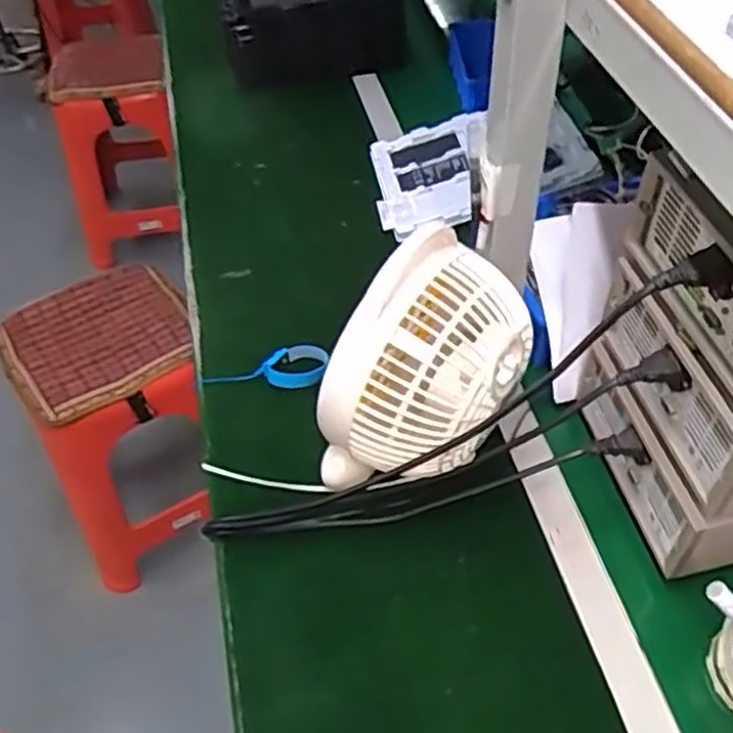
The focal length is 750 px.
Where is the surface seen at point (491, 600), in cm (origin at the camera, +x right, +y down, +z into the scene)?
(11.1, 20.7, 64.6)

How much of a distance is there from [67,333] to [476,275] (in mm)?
895

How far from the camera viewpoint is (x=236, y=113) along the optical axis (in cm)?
117.9

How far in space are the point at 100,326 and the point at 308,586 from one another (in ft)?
2.620

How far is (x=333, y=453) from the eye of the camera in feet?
2.308

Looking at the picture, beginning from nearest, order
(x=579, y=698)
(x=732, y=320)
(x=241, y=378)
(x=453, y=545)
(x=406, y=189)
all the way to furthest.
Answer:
(x=732, y=320) → (x=579, y=698) → (x=453, y=545) → (x=241, y=378) → (x=406, y=189)

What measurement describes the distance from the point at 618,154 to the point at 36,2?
218.2 cm

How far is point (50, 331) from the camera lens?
1.307 m

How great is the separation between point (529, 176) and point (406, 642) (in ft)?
1.381

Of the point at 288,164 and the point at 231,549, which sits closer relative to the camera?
the point at 231,549

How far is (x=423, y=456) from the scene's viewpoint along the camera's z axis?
0.613 m

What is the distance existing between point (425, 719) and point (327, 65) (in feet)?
3.321

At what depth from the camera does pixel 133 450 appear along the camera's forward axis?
1.694 metres

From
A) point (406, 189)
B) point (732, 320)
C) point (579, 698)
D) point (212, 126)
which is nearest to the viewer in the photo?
point (732, 320)

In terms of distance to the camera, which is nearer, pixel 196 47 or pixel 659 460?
pixel 659 460

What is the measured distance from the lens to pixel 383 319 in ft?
1.934

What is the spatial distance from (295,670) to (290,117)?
0.822 m

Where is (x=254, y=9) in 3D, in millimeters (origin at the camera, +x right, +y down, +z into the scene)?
(-168, -543, 1181)

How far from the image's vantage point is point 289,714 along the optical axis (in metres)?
0.599

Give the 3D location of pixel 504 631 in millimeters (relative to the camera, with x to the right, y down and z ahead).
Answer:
(119, 229, 630)

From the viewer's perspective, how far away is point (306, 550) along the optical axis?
0.684 metres

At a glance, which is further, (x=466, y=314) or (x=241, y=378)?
(x=241, y=378)

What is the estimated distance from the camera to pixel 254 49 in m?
1.205
